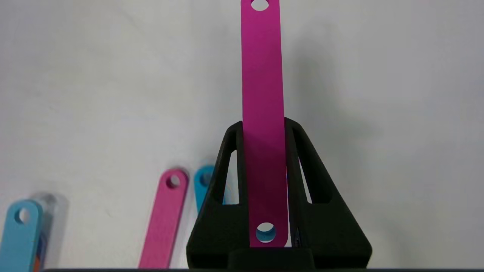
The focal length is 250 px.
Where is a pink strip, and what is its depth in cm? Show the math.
Pixel: (262, 94)
Edges: (242, 124), (284, 122)
Span in pixels = √((284 − 242)² + (124 − 122)²) = 42 px
Physical span ≈ 2.0 cm
Distance = focal length × physical span ÷ span in pixels = 250 × 2.0 ÷ 42 = 11.9 cm
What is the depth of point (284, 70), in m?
0.177
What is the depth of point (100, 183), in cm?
16.8
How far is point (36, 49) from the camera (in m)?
0.179
